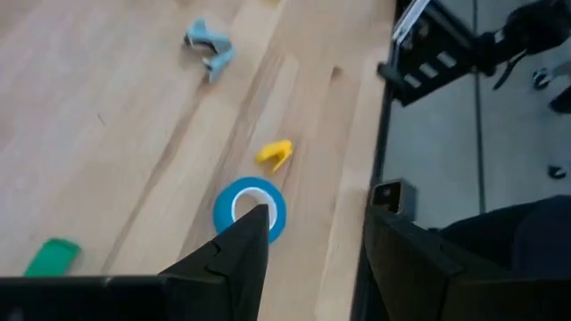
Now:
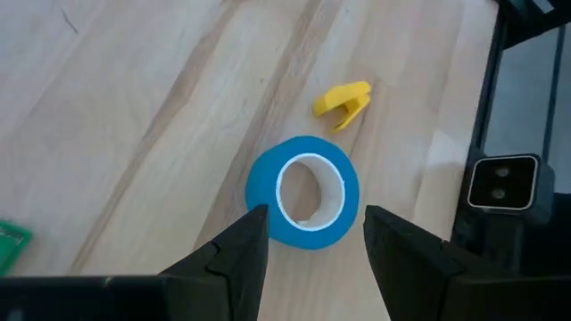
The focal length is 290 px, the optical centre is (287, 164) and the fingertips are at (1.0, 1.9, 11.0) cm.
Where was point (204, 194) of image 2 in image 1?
[186, 217]
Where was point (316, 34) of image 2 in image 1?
[255, 110]
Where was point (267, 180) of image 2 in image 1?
[225, 205]
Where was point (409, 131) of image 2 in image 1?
[324, 168]
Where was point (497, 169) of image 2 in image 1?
[384, 191]
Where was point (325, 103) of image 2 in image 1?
[263, 154]
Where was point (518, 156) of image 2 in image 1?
[394, 181]
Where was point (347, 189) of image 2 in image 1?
[278, 210]
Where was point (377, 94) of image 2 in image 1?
[300, 145]
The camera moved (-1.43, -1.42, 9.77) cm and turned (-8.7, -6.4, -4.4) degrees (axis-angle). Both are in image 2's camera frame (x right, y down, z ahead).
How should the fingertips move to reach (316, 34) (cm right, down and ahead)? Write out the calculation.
Match in image 1: (255, 110)
Lens distortion: small
Without the rotation = (255, 110) rotated by (8.7, 6.4, 4.4) degrees = (293, 62)
Disparity in y = 62 - 34 = 28 px
Pixels from centre = 62 - 164 = -102 px
Depth = (focal length * move down - pixels from centre * move ahead) / disparity = (290 * (-1.42) - (-102) * 9.77) / 28 = (-411.8 - (-996.54)) / 28 = 584.74 / 28 = 20.9 cm
Right of the camera = (x - centre x) * depth / focal length = (316 - 287) * 20.9 / 290 = 2.1 cm
Down from the camera = (y - centre y) * depth / focal length = (34 - 164) * 20.9 / 290 = -9.4 cm
From the fingertips = (right, down, depth) - fingertips = (2.1, -9.4, 20.9) - (1.0, 1.9, 11.0) = (1.1, -11.3, 9.9) cm
Between the fingers? no
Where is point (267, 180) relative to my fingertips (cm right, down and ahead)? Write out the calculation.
Match in image 1: (225, 205)
Lens distortion: small
Without the rotation = (225, 205) rotated by (8.7, 6.4, 4.4) degrees = (257, 157)
Disparity in y = 157 - 180 = -23 px
Pixels from centre = 157 - 164 = -7 px
Depth = (focal length * move down - pixels from centre * move ahead) / disparity = (290 * (-1.42) - (-7) * 9.77) / (-23) = (-411.8 - (-68.39)) / (-23) = -343.41 / (-23) = 14.9 cm
Right of the camera = (x - centre x) * depth / focal length = (267 - 287) * 14.9 / 290 = -1.0 cm
Down from the camera = (y - centre y) * depth / focal length = (180 - 164) * 14.9 / 290 = 0.8 cm
From the fingertips = (right, down, depth) - fingertips = (-1.0, 0.8, 14.9) - (1.0, 1.9, 11.0) = (-2.0, -1.1, 3.9) cm
Between the fingers? no
